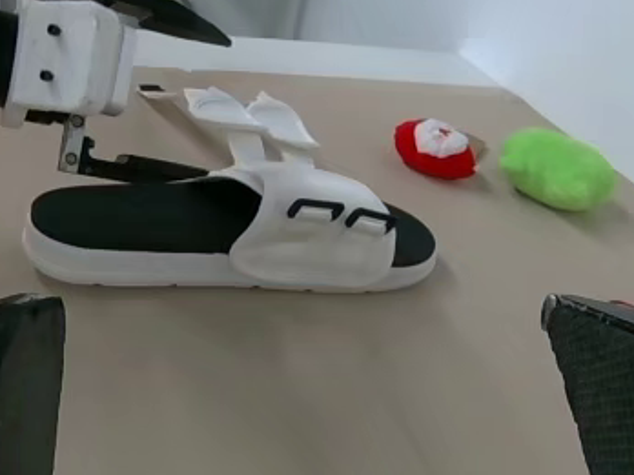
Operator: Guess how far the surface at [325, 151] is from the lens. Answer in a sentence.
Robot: In camera coordinates, the surface at [325, 151] has a depth of 23.4 inches.
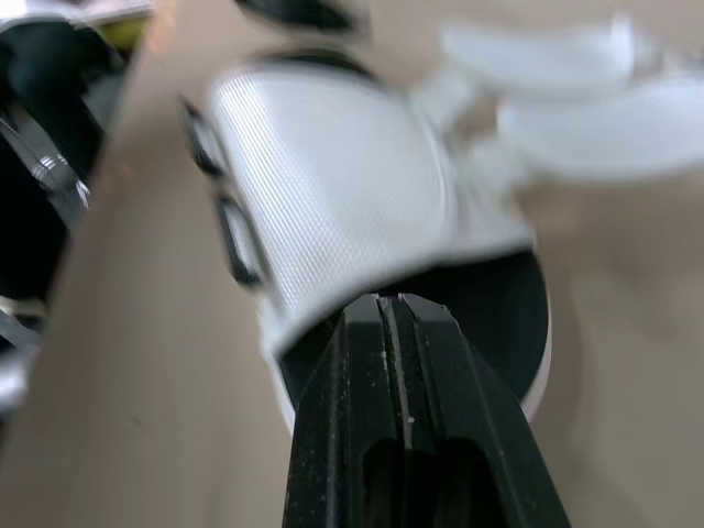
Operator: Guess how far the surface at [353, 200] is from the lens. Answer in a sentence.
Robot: In camera coordinates, the surface at [353, 200] has a depth of 4.8 inches.
